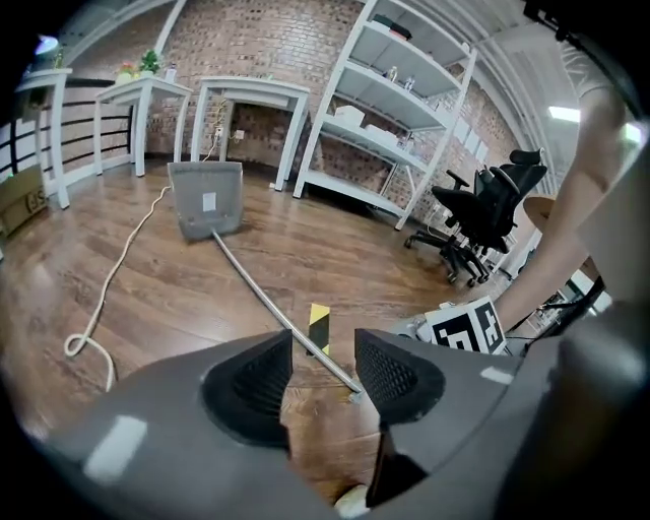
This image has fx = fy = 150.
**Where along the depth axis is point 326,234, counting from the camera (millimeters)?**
Roughly 742 mm.

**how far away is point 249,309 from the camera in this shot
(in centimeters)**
Roughly 29.4 cm.

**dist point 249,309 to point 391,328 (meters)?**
Roughly 0.368 m.

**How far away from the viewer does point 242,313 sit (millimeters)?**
Roughly 280 mm.

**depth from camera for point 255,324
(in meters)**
Roughly 0.273 m.

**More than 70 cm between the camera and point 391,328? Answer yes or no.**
No.

